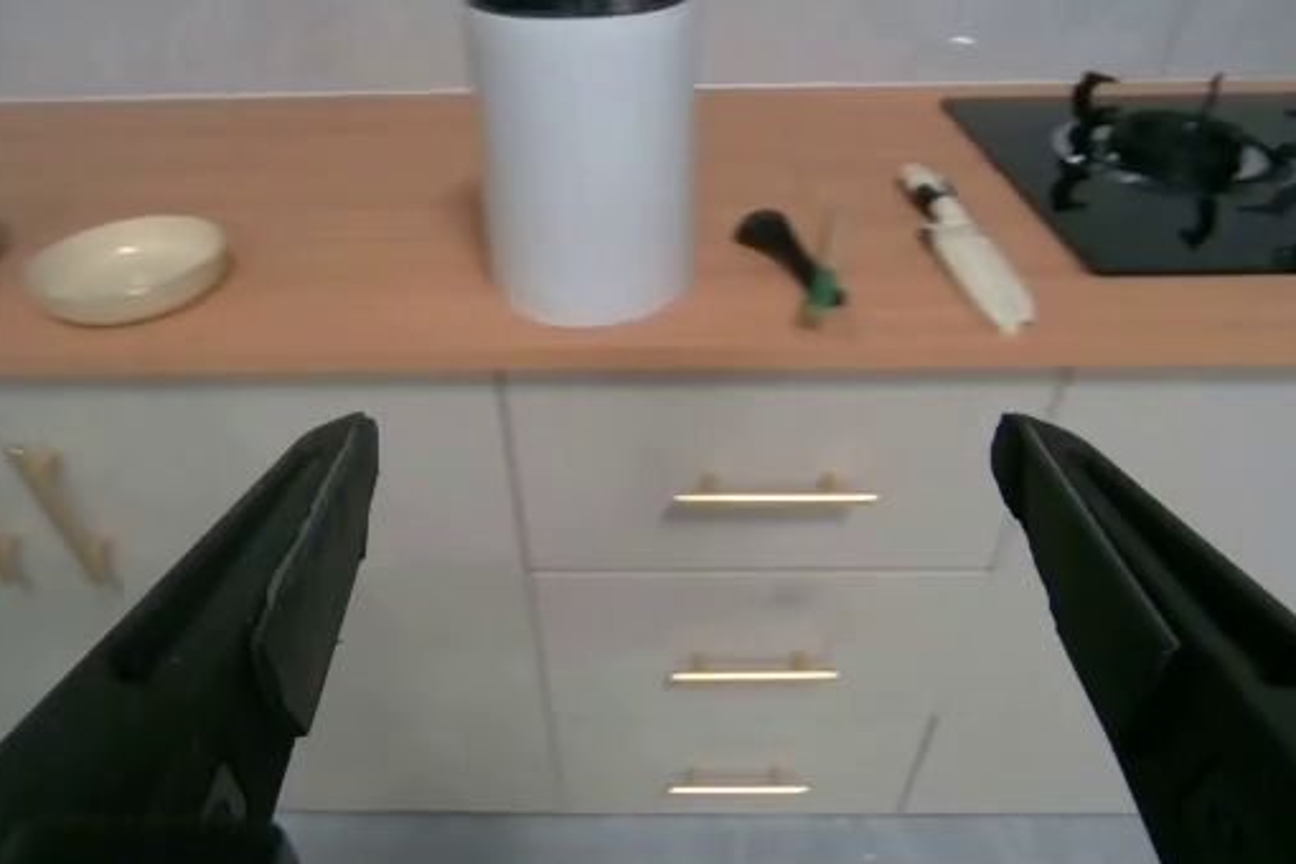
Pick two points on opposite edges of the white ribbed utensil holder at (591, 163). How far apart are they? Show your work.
Real size ~ 12.6 cm
Opposite edges: (486, 163), (692, 163)
Size in pixels = 692 - 486 = 206 px
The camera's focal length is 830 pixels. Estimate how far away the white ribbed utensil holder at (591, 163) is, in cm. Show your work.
Distance from the camera = focal length * real size / size in pixels = 830 * 12.6 / 206 = 50.8 cm
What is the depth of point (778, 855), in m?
0.991
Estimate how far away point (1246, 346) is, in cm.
52.9
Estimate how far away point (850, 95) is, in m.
0.916
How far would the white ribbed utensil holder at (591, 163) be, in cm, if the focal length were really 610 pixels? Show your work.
Distance from the camera = focal length * real size / size in pixels = 610 * 12.6 / 206 = 37.3 cm
